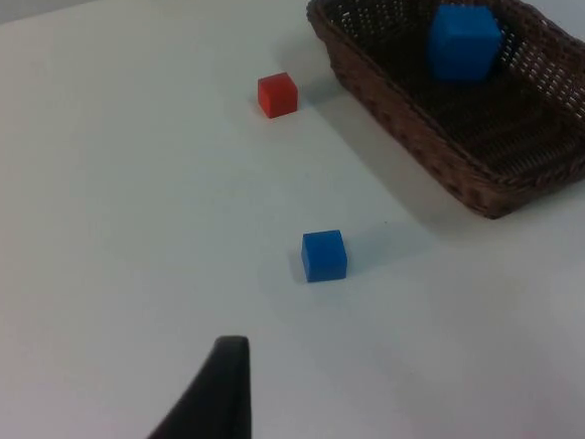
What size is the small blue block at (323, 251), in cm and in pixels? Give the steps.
True span ≈ 3.7 cm
Edges: (321, 231), (326, 280)
Span in pixels = √((326 - 321)² + (280 - 231)²) = 49 px
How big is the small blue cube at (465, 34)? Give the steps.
True span ≈ 6.8 cm
Edges: (465, 6), (465, 81)
Span in pixels = 81 - 6 = 75 px
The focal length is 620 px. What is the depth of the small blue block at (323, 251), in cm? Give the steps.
Distance from the camera = focal length × true span / span in pixels = 620 × 3.7 / 49 = 46.8 cm
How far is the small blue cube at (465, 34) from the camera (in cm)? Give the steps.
Distance from the camera = focal length × true span / span in pixels = 620 × 6.8 / 75 = 56.2 cm
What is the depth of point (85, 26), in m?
0.69
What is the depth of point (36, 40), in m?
0.67
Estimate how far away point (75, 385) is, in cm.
41.5
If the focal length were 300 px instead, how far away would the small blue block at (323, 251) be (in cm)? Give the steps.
Distance from the camera = focal length × true span / span in pixels = 300 × 3.7 / 49 = 22.7 cm
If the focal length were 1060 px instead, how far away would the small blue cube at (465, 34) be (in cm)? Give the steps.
Distance from the camera = focal length × true span / span in pixels = 1060 × 6.8 / 75 = 96.1 cm
